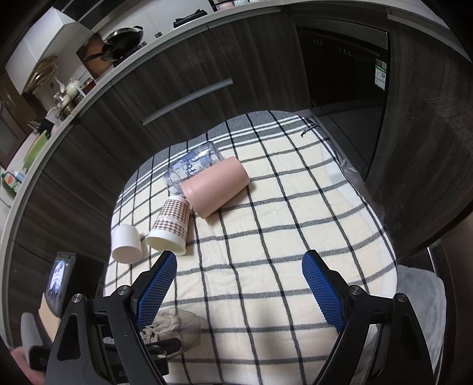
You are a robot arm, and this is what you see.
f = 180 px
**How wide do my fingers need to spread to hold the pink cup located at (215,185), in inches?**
approx. 2.6in

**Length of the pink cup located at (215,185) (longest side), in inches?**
approx. 4.2in

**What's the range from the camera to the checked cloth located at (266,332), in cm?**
approx. 20.5cm

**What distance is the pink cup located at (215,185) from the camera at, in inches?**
approx. 11.6in

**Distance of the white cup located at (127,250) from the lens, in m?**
approx. 0.300m

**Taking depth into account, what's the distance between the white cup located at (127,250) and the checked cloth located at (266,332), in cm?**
approx. 28.8cm

